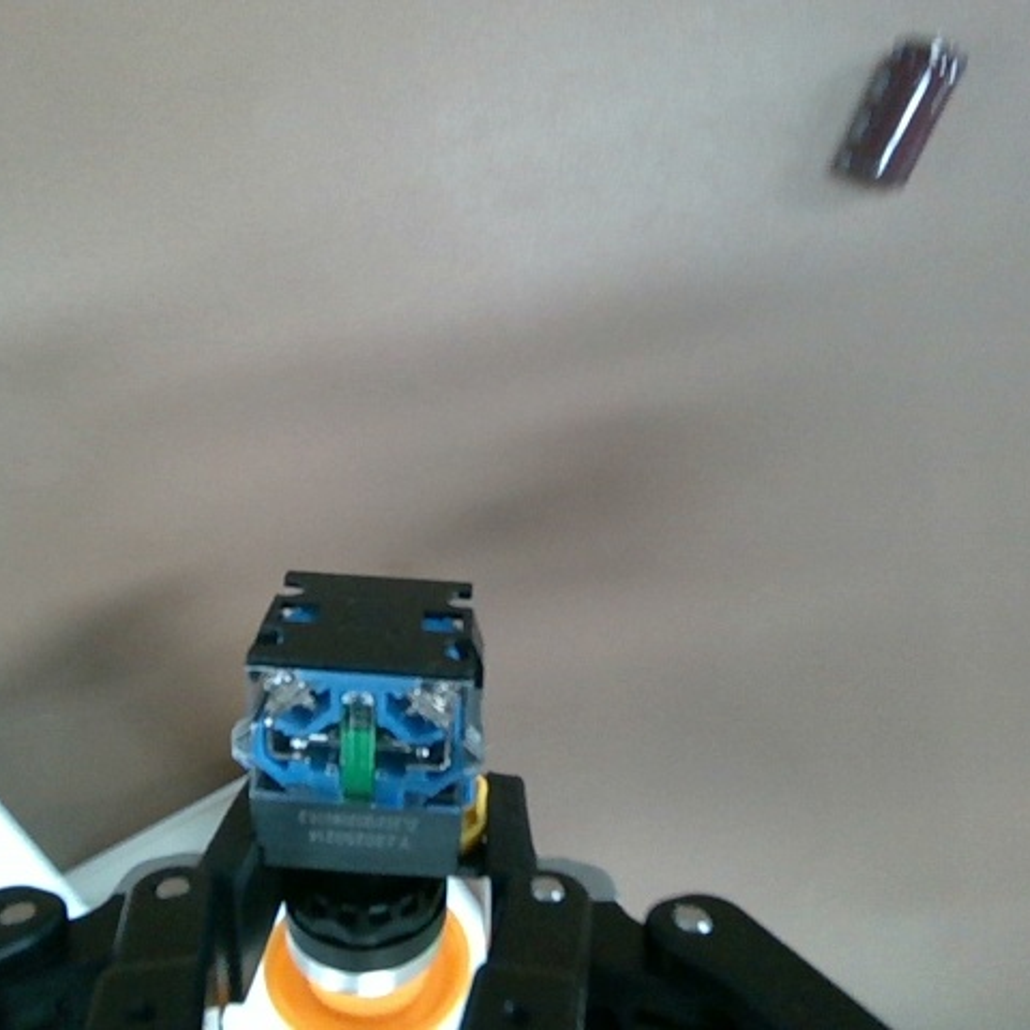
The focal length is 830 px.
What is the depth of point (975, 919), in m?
0.489
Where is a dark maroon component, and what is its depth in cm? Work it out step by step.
Location: (913, 84)
Endpoints: (866, 93), (933, 127)
Apparent size = √((933 − 866)² + (127 − 93)²) = 75 px
Actual size ≈ 3.1 cm
Distance from the camera = focal length × actual size ÷ apparent size = 830 × 3.1 ÷ 75 = 34.3 cm
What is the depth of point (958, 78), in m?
0.343
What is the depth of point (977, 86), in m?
0.354
